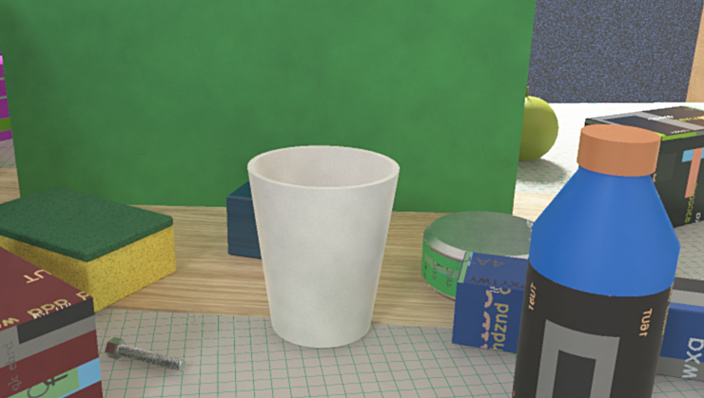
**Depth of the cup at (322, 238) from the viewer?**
366 mm, roughly.

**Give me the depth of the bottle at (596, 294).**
Somewhere near 283 mm.

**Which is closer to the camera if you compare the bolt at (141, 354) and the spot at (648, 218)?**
The spot at (648, 218), I think.

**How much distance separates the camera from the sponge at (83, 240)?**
427 mm from the camera.

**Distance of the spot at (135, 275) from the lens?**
447 mm from the camera.

